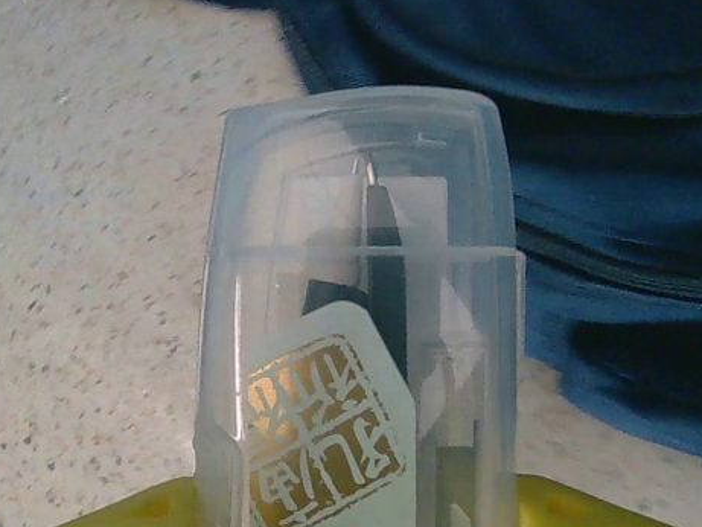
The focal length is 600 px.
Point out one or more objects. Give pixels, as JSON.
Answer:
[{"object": "clear pencil case", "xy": [364, 361]}]

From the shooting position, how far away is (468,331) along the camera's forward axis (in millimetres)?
84

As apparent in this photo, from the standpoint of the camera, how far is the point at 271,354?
0.265ft

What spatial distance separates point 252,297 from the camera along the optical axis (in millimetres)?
84

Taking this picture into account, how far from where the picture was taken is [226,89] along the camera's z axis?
0.852ft

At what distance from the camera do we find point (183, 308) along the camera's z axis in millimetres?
242

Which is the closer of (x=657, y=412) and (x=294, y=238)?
(x=294, y=238)

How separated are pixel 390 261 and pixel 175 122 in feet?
0.68

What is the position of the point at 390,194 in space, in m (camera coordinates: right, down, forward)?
(0.006, -0.010, 0.089)

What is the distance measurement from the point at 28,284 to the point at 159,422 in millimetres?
93

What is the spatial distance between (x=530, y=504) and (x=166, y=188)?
21.6 centimetres

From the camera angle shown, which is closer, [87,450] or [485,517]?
[485,517]

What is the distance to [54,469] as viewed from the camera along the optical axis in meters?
0.24

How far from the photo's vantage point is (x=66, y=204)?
27.0cm

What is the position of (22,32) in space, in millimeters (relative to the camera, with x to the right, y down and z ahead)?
(-165, -116, 302)

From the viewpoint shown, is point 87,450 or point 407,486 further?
point 87,450

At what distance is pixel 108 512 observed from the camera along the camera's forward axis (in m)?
0.08
